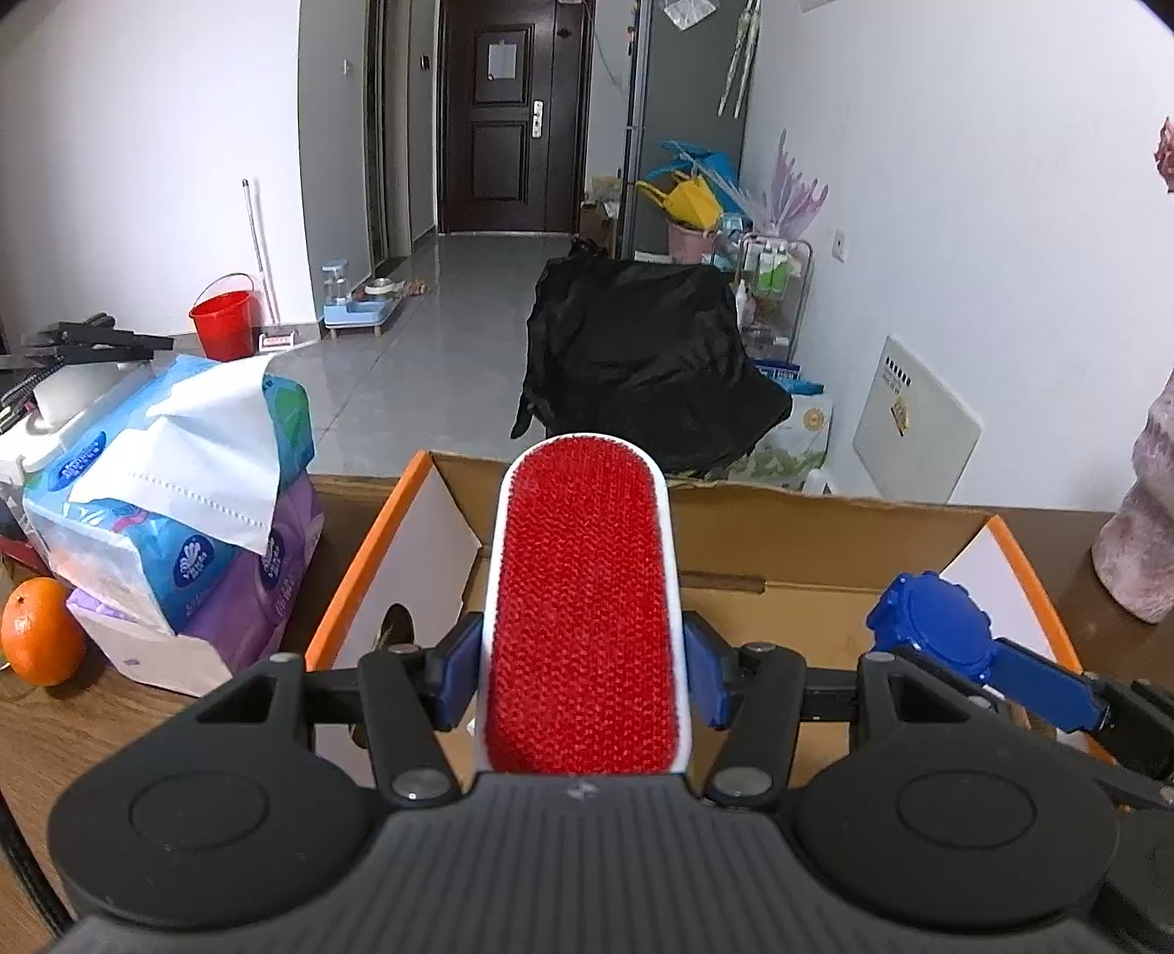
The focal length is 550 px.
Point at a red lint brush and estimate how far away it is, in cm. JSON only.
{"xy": [585, 690], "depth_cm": 12.1}
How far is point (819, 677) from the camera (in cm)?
9.6
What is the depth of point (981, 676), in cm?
14.0
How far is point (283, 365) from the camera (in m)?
2.12
